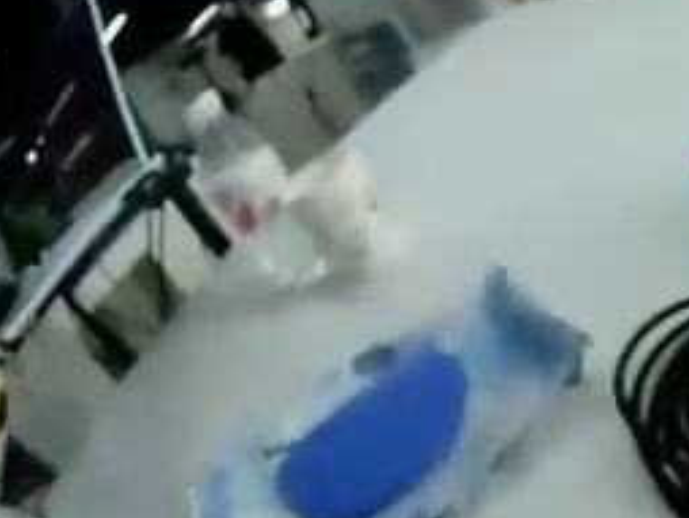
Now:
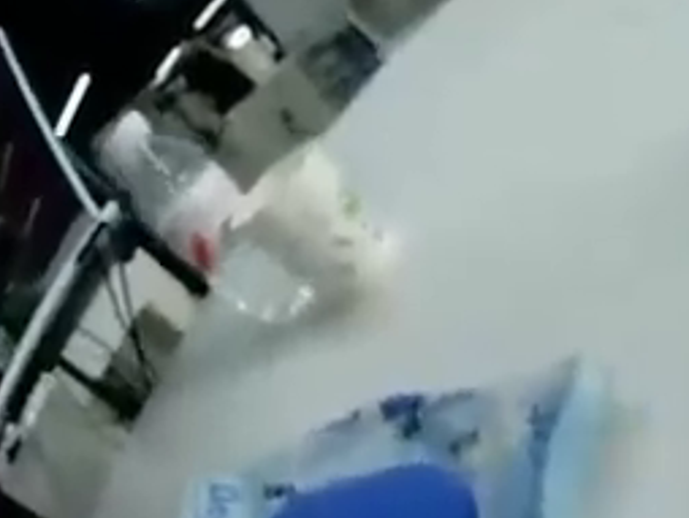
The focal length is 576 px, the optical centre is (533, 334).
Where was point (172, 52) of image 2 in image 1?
[208, 9]
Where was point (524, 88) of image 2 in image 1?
[527, 128]
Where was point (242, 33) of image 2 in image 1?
[280, 3]
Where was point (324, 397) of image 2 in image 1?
[325, 345]
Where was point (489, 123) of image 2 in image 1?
[493, 153]
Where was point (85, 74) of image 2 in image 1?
[122, 14]
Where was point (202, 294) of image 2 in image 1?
[223, 248]
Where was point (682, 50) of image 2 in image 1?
[655, 121]
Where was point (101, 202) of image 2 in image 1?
[150, 152]
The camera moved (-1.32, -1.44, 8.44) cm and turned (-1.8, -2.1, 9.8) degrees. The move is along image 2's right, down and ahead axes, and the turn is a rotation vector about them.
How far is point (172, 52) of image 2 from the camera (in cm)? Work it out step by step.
Same point in image 1: (208, 9)
Lens distortion: too large to triangulate
Depth ~ 350.2 cm
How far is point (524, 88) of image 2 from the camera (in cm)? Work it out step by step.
Same point in image 1: (527, 128)
Lens distortion: too large to triangulate
Depth ~ 39.7 cm
